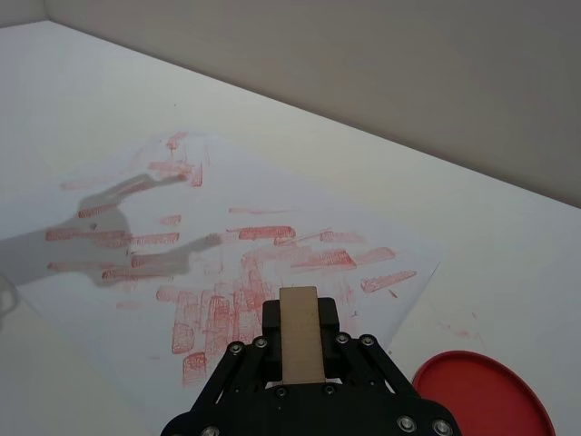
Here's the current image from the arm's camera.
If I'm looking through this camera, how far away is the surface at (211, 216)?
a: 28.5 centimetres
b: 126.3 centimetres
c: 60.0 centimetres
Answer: a
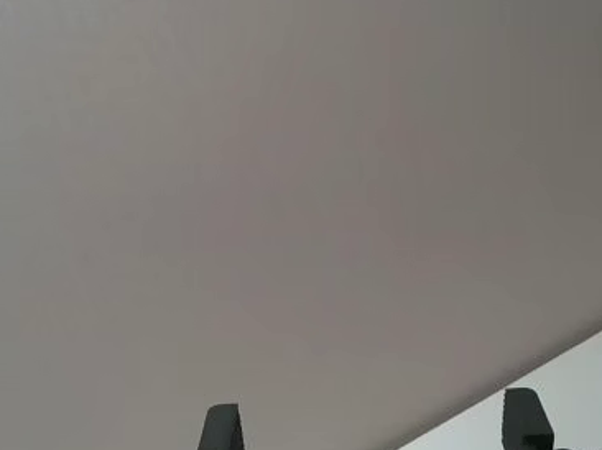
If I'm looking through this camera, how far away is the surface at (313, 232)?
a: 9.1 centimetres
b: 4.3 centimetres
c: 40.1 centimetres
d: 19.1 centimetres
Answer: c
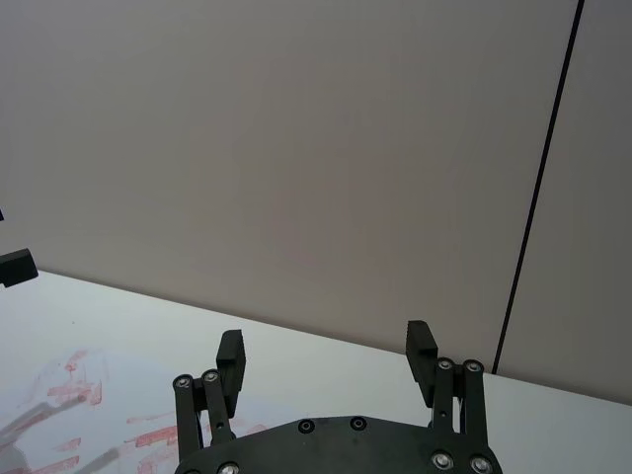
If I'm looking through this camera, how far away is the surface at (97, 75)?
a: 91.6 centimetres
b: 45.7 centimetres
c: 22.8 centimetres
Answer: b
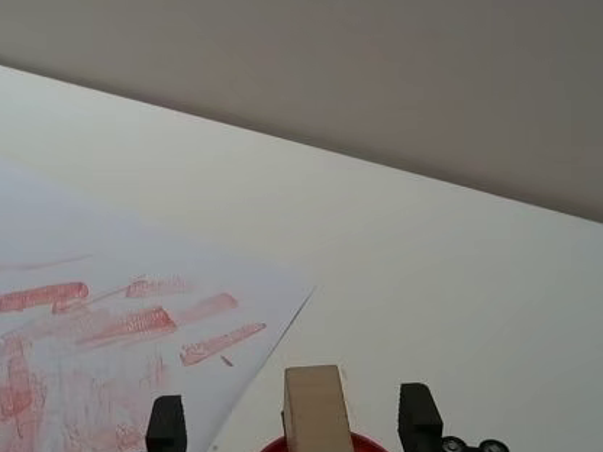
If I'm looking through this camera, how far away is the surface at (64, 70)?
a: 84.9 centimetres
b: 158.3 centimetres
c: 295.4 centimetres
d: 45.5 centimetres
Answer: d
